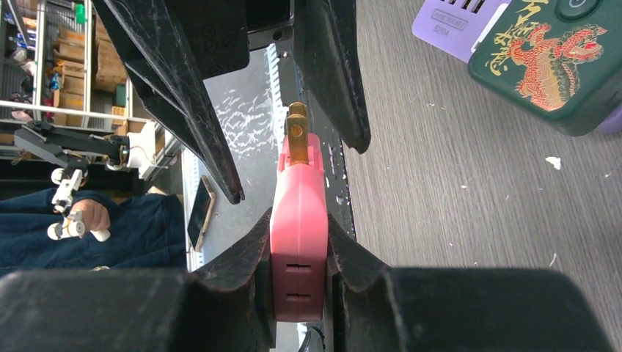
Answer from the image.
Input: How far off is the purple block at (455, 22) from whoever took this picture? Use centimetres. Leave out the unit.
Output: 23.5
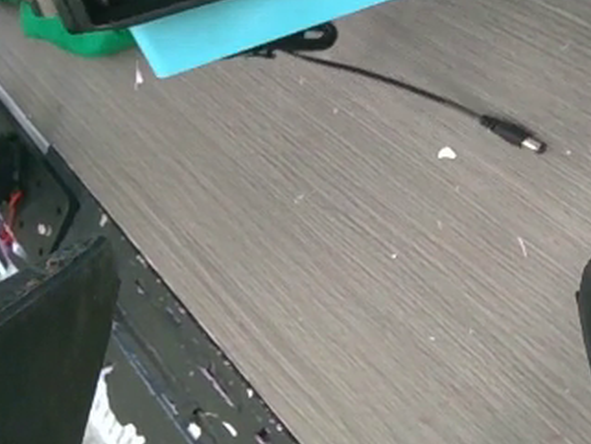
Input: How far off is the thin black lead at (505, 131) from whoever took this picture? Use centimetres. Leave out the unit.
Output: 39.1
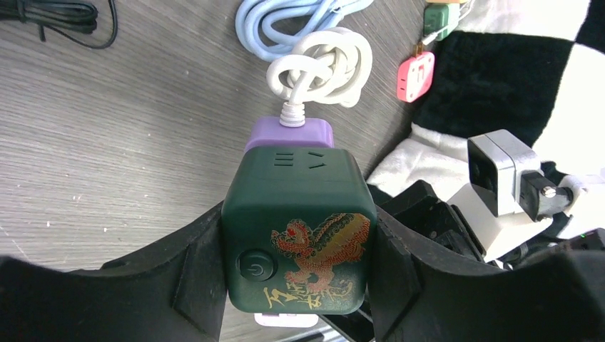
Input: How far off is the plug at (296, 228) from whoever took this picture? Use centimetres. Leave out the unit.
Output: 10.9
